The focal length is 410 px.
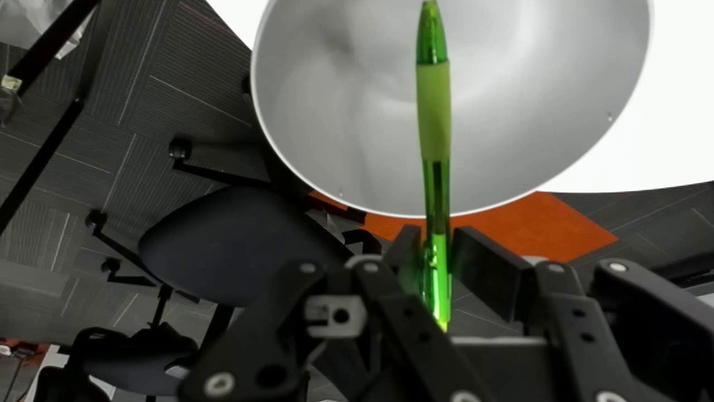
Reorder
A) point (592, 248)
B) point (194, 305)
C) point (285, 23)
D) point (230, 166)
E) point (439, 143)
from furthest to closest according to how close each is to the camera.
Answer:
point (194, 305) > point (592, 248) > point (230, 166) > point (285, 23) > point (439, 143)

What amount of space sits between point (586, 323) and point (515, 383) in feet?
0.077

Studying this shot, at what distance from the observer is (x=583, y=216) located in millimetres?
1576

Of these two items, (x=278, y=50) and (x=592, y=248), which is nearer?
(x=278, y=50)

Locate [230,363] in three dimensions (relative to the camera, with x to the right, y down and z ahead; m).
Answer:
(-0.027, 0.034, 0.087)

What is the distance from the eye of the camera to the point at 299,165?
22.6cm

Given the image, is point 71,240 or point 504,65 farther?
point 71,240

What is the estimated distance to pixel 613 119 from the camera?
20.1 cm

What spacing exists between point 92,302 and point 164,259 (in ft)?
6.213

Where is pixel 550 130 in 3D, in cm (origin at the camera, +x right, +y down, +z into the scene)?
(10.9, -4.1, 23.4)

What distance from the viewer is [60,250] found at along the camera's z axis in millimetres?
2002

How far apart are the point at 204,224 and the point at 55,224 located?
53.14 inches

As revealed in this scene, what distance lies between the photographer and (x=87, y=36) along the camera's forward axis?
1.109 metres

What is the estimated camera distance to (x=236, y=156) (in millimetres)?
1470

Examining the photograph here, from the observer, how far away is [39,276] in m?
2.211

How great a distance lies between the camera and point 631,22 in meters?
0.175

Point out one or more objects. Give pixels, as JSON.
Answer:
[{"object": "pen", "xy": [434, 111]}]

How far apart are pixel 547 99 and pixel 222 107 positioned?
3.985 feet
